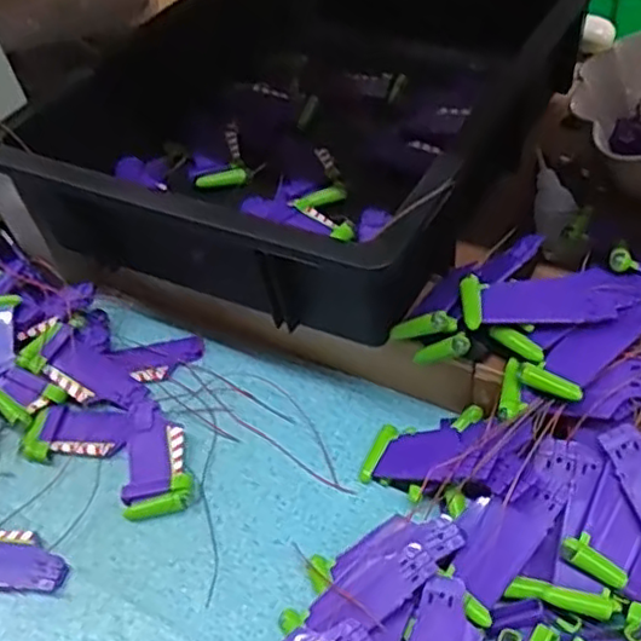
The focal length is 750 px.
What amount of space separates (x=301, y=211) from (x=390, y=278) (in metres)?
0.165

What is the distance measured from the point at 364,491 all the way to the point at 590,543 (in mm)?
150

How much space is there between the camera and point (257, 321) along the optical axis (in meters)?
0.563

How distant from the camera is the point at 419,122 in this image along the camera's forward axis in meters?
0.644

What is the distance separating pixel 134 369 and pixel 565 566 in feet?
1.121

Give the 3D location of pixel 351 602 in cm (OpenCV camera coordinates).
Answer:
(1.7, 15.8, 40.3)

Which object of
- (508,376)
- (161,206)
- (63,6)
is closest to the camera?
(508,376)

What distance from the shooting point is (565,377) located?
1.360 feet

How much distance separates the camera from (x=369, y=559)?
1.364 feet

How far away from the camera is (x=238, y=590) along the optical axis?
1.432 ft

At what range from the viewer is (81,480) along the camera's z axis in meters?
0.513

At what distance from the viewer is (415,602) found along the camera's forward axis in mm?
394

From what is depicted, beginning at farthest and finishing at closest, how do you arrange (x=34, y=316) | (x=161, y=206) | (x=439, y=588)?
(x=34, y=316)
(x=161, y=206)
(x=439, y=588)

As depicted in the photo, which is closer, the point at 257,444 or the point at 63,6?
the point at 257,444

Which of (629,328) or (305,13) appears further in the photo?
(305,13)

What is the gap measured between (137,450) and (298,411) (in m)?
0.111

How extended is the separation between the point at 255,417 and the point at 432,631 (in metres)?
0.207

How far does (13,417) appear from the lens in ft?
1.793

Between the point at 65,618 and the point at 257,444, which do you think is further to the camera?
the point at 257,444

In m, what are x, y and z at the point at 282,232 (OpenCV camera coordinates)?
(-0.020, -0.049, 0.433)

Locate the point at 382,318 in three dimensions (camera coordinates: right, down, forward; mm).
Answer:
(39, -1, 460)

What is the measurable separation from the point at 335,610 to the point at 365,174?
0.331 metres

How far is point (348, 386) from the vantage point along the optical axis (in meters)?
0.538
